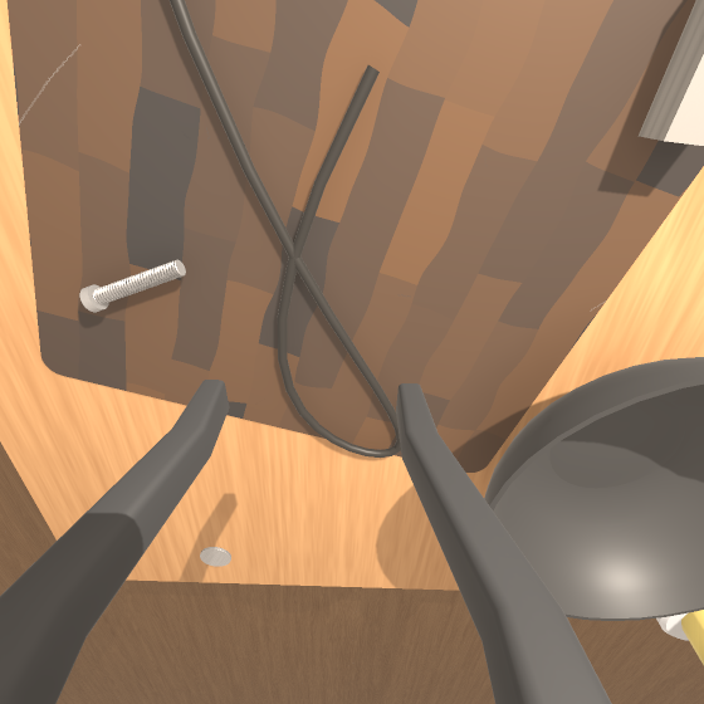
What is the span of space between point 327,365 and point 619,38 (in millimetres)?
181

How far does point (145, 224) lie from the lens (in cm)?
18.9

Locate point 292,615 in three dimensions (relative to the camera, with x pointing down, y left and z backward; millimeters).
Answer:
(1310, 297, -2085)

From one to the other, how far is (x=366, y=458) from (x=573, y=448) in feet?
0.419

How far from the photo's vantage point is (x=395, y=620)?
2.104 m

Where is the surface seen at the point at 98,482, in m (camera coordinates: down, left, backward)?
(0.088, 0.172, -0.285)

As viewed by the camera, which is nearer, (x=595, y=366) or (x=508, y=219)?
(x=508, y=219)

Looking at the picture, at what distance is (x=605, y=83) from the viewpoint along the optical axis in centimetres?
15.9

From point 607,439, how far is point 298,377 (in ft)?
0.620

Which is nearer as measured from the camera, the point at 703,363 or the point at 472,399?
the point at 703,363

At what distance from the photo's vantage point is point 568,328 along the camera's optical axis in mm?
216

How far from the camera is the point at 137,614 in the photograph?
2092 millimetres

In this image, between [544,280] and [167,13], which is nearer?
[167,13]

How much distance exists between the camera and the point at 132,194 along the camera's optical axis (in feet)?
0.597

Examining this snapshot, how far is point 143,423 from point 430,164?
0.216 meters

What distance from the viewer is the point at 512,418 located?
9.82 inches

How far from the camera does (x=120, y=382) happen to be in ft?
0.780
